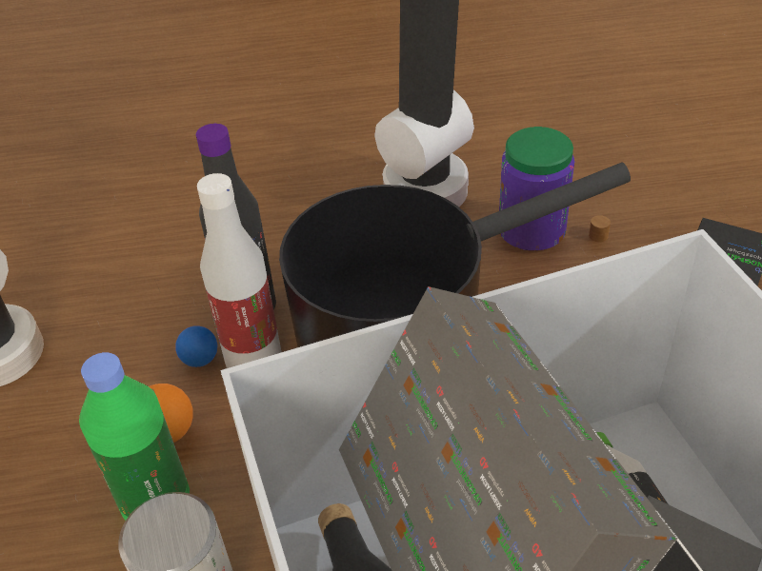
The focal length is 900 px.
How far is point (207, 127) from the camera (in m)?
0.850
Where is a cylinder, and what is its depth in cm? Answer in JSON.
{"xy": [599, 228], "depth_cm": 103.7}
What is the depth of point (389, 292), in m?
1.003
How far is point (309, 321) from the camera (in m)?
0.863
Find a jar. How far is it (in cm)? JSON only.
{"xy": [531, 176], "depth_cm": 96.9}
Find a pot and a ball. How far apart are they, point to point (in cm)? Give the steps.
Pot: pixel (397, 250), depth ≈ 102.0 cm
Ball: pixel (196, 346), depth ≈ 91.5 cm
Difference in the image plane ≈ 23.0 cm
Depth difference = 102.0 - 91.5 = 10.5 cm
Distance = √(difference in the image plane² + depth difference²) = √(23.0² + 10.5²) = 25.3 cm
